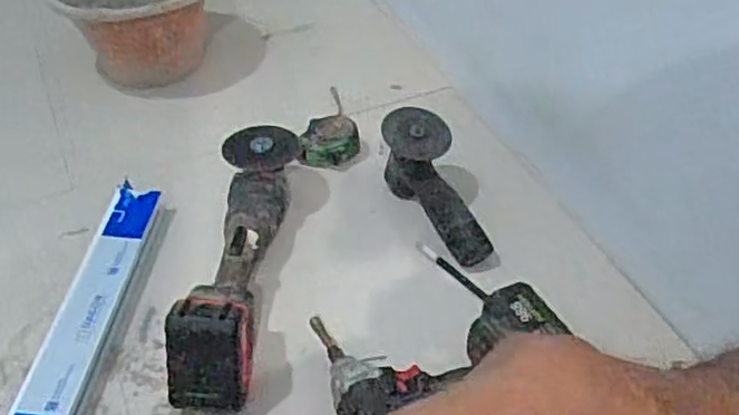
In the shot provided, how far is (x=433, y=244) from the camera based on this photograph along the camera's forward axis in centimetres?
93.3

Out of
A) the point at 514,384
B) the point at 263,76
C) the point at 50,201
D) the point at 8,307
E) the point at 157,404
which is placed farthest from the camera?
the point at 263,76

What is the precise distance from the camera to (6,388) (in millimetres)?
798

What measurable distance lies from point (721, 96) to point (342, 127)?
501 millimetres

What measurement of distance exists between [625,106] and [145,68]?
0.77 metres

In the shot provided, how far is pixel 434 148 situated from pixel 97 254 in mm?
425

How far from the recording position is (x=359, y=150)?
1045 millimetres

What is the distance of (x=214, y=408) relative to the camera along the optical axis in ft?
2.54

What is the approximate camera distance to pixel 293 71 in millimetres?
1198

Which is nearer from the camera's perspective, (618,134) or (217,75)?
(618,134)

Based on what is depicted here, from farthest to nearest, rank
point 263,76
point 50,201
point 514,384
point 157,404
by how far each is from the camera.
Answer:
point 263,76
point 50,201
point 157,404
point 514,384

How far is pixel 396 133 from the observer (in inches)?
36.75

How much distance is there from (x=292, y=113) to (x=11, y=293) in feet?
1.67

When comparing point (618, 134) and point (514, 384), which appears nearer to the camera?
point (514, 384)

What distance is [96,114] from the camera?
44.21 inches

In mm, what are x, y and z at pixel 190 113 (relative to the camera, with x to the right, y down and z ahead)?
(-287, -151, 1185)

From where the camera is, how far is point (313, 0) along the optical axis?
62.37 inches

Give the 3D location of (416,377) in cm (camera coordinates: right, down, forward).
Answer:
(4.7, 17.1, 75.2)

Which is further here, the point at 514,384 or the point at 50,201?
the point at 50,201

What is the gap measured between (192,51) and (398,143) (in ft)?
1.54

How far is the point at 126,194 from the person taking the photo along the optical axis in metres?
0.94

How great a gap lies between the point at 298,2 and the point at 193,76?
414 mm

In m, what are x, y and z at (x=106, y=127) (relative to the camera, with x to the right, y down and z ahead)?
(-0.405, -0.123, 1.140)
